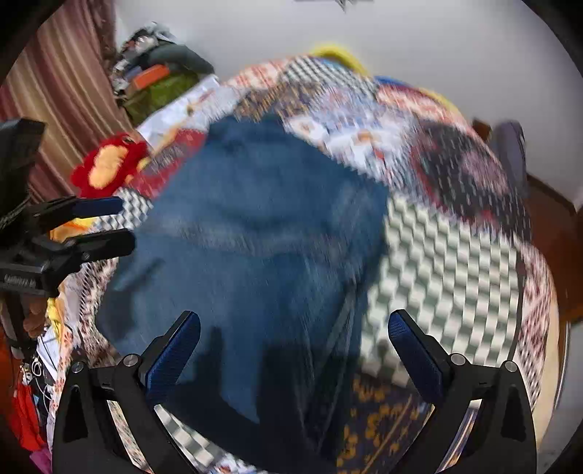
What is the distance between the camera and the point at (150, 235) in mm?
~171 mm

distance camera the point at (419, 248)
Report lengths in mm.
~205 mm

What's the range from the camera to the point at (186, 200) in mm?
~188 mm

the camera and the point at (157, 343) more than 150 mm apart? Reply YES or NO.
NO

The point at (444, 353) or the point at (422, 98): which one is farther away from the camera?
the point at (422, 98)

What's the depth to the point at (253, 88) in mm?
~457 mm

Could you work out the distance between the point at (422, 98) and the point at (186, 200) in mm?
~546 mm

